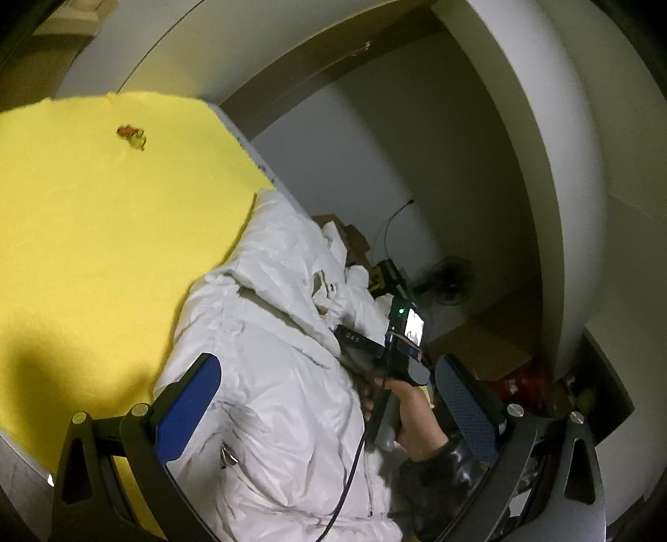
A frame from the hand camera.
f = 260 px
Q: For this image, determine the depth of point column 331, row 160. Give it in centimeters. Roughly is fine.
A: I'd say 183 cm.
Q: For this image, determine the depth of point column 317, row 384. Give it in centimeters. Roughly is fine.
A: I'd say 29 cm.
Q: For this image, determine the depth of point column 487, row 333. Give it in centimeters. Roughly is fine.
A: I'd say 219 cm.
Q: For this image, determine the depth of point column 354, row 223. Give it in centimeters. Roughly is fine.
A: I'd say 206 cm.
